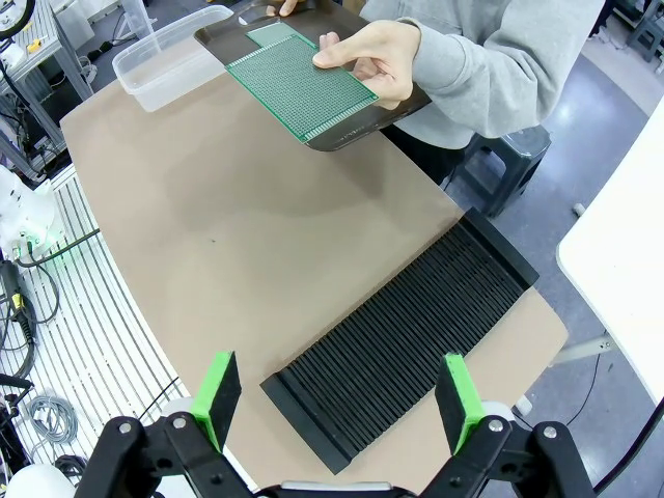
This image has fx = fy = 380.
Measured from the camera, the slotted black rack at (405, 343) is 2 ft away.
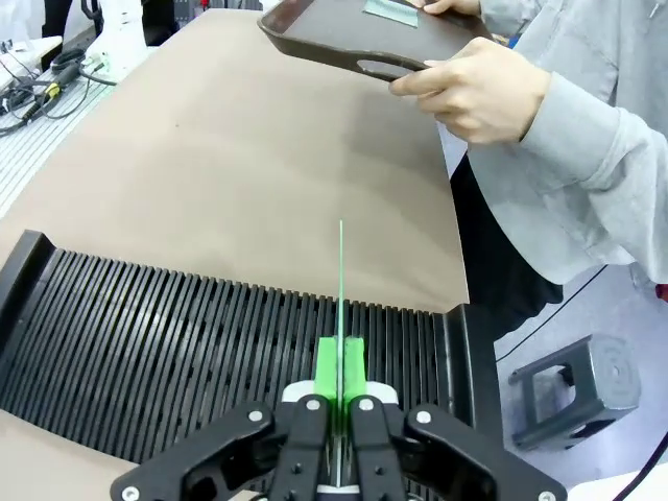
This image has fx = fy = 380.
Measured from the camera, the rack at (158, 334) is 1 ft away.
